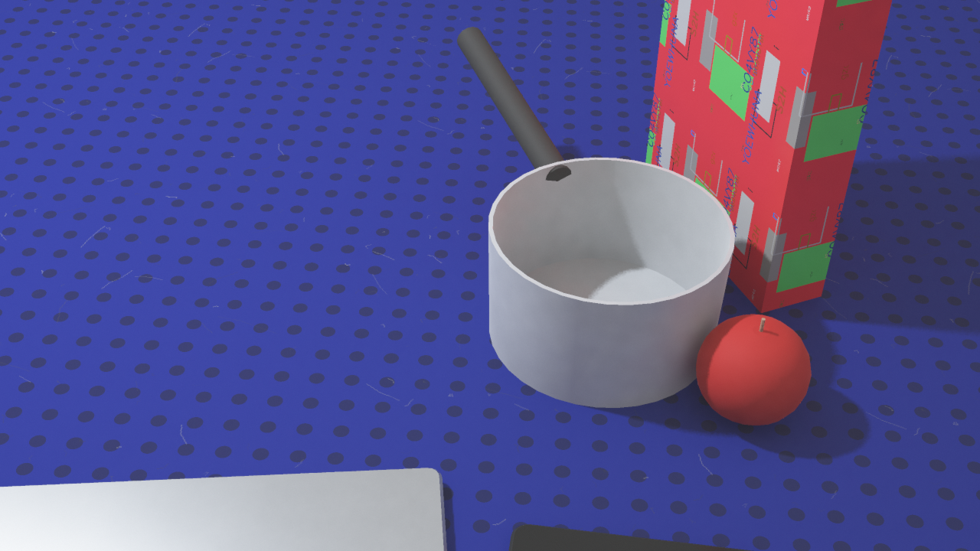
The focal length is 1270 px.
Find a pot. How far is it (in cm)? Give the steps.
Position in the image: (601, 257)
Opposite edges: (489, 223), (715, 198)
Span in pixels = √((715 - 489)² + (223 - 198)²) = 227 px
Real span ≈ 16.3 cm
Distance = focal length · real span / span in pixels = 1270 · 16.3 / 227 = 91.2 cm
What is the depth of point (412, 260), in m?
0.997
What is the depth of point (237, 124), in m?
1.146
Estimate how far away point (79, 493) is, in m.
0.789
